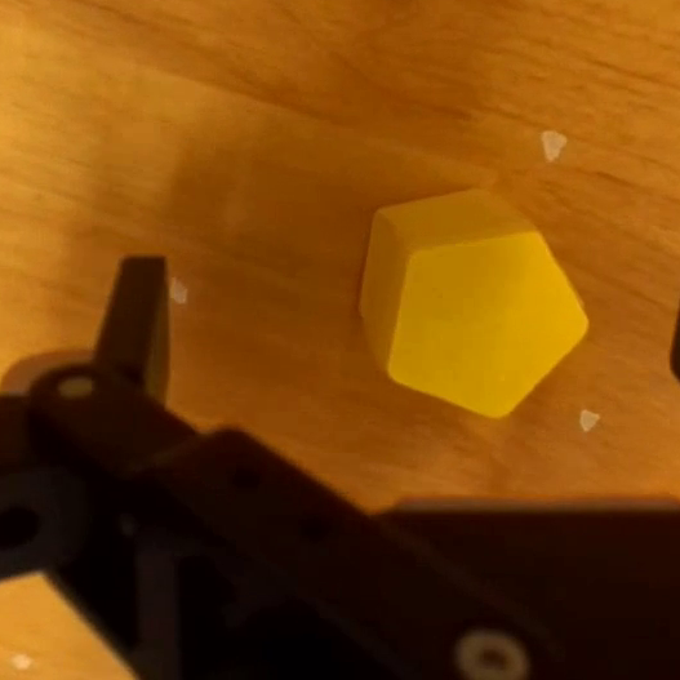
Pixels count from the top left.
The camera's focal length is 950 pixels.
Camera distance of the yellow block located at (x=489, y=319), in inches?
approximately 7.5 inches

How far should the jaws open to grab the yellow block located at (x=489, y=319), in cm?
approximately 5.1 centimeters

